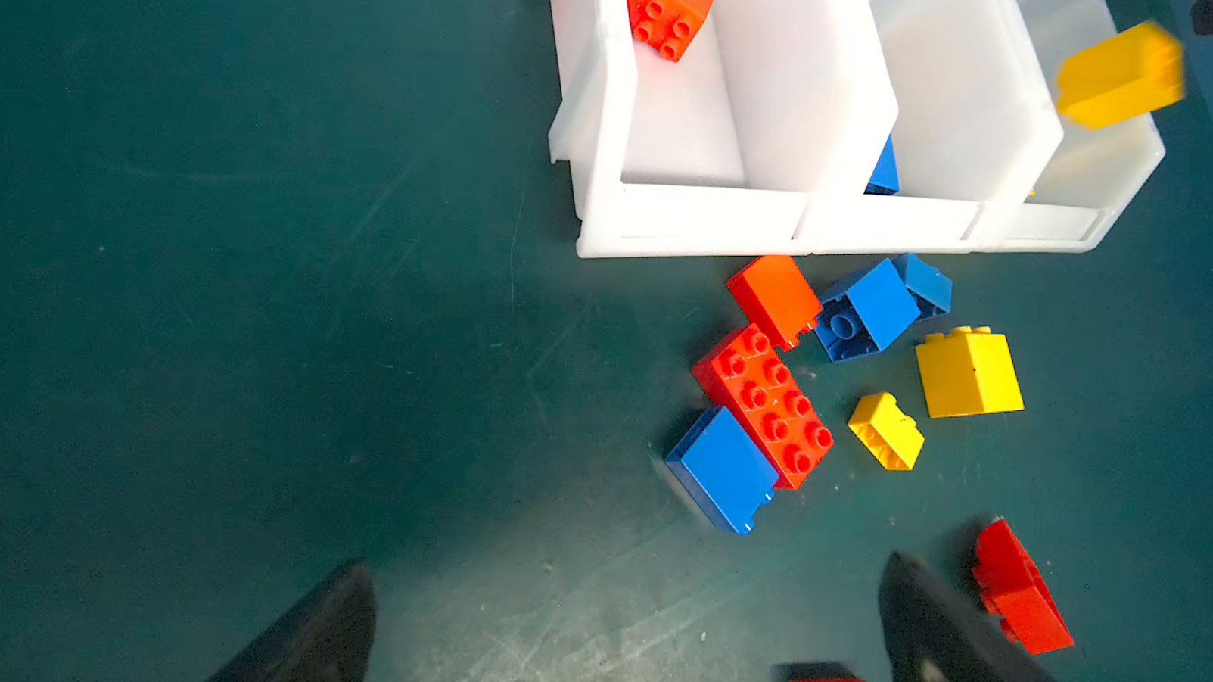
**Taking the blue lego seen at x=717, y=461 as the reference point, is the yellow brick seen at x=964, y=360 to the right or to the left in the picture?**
right

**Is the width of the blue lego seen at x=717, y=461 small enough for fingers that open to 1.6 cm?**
No

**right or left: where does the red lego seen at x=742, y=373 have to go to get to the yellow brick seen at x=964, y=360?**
right

